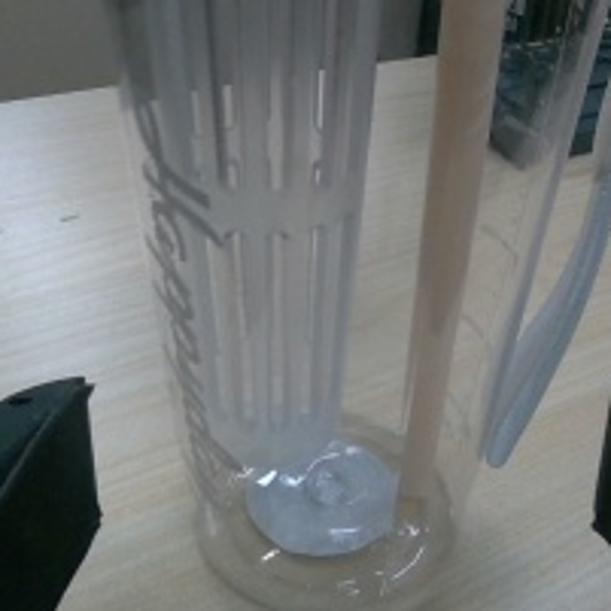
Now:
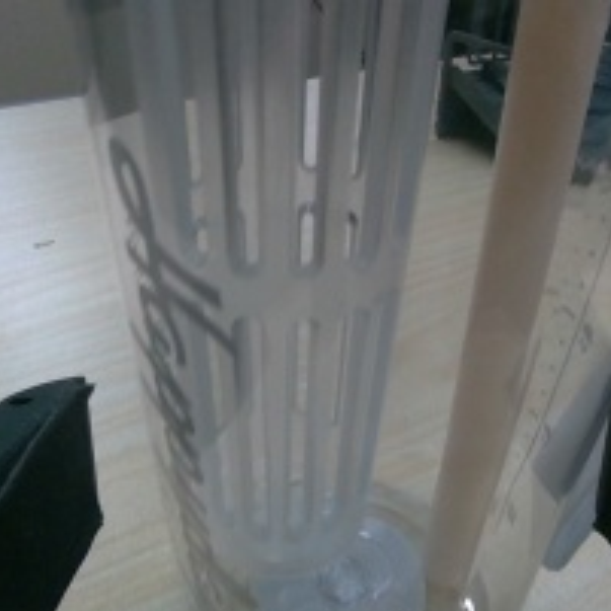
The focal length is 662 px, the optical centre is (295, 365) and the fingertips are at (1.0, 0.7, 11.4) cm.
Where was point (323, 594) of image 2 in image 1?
[308, 499]
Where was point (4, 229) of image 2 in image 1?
[35, 205]
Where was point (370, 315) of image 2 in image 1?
[330, 231]
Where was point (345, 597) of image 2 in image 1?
[326, 502]
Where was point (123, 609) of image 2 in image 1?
[138, 511]
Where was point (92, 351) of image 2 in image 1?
[113, 307]
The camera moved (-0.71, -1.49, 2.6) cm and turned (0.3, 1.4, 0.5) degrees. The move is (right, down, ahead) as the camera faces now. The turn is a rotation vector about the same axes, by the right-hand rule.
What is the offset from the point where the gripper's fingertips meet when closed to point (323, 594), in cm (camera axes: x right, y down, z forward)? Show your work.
Same point in image 1: (308, 499)
Lens distortion: small
Corrected for the turn = (308, 499) rotated by (-0.3, -1.4, -0.5) degrees = (293, 503)
Shift in y = 503 - 594 = -91 px
Pixels from centre = 503 - 365 = 138 px
Depth = (focal length * move down - pixels from centre * move ahead) / shift = (662 * (-1.49) - 138 * 2.6) / (-91) = (-986.38 - 358.8) / (-91) = -1345.18 / (-91) = 14.8 cm
Right of the camera = (x - centre x) * depth / focal length = (323 - 295) * 14.8 / 662 = 0.6 cm
Down from the camera = (y - centre y) * depth / focal length = (594 - 365) * 14.8 / 662 = 5.1 cm
Offset = (right, down, depth) - fingertips = (0.6, 5.1, 14.8) - (1.0, 0.7, 11.4) = (-0.4, 4.4, 3.4) cm
If I closed now, would that point be between the fingertips? no
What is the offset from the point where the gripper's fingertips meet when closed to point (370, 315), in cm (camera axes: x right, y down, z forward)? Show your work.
Same point in image 1: (330, 231)
Lens distortion: small
Corrected for the turn = (330, 231) rotated by (-0.3, -1.4, -0.5) degrees = (313, 235)
Shift in y = 235 - 315 = -80 px
Pixels from centre = 235 - 365 = -130 px
Depth = (focal length * move down - pixels from centre * move ahead) / shift = (662 * (-1.49) - (-130) * 2.6) / (-80) = (-986.38 - (-338)) / (-80) = -648.38 / (-80) = 8.1 cm
Right of the camera = (x - centre x) * depth / focal length = (370 - 295) * 8.1 / 662 = 0.9 cm
Down from the camera = (y - centre y) * depth / focal length = (315 - 365) * 8.1 / 662 = -0.6 cm
Offset = (right, down, depth) - fingertips = (0.9, -0.6, 8.1) - (1.0, 0.7, 11.4) = (-0.1, -1.3, -3.3) cm
If I closed now, would that point be between the fingertips? no
